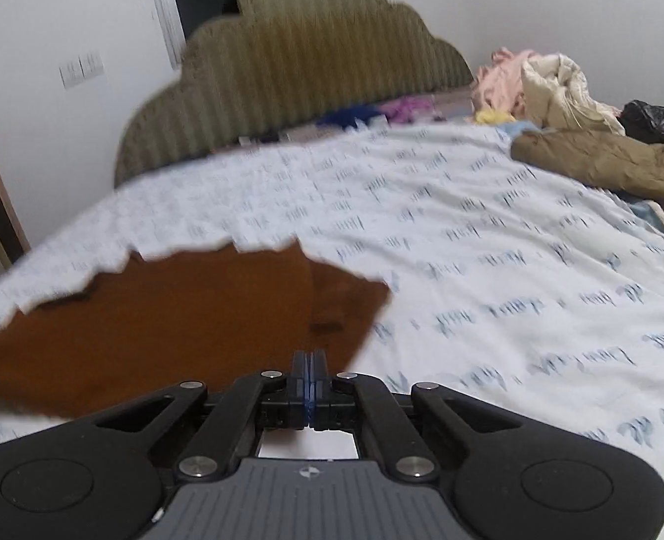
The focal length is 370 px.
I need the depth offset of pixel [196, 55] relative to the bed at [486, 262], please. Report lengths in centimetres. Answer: 91.1 cm.
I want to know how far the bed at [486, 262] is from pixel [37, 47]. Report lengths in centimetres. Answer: 163.9 cm.
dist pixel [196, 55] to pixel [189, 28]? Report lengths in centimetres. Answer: 19.5 cm.
